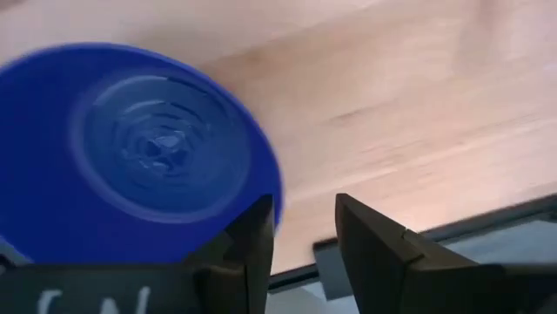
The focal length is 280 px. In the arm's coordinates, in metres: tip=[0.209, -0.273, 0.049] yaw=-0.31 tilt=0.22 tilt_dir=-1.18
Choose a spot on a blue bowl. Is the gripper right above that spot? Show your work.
Blue bowl: pixel (130, 153)
Spot straight below the gripper: (284, 144)
Gap right in the picture ~ -0.082 m
Gap up in the picture ~ 0.001 m
Picture right, in the arm's axes = (cos(yaw), sin(yaw)) = (cos(-0.31), sin(-0.31)) = (0.952, -0.305)
Picture up, in the arm's axes = (-sin(yaw), cos(yaw)) = (0.305, 0.952)
Move = gap right * picture right + gap up * picture up = -0.082 * (0.952, -0.305) + 0.001 * (0.305, 0.952) = (-0.078, 0.026) m
Goal = tip + move = (0.209, -0.273) + (-0.078, 0.026) = (0.131, -0.247) m
Length of the move = sqrt((-0.078)**2 + 0.026**2) = 0.082 m
Lined up (within 0.02 m)? 0.082 >= 0.02, so no
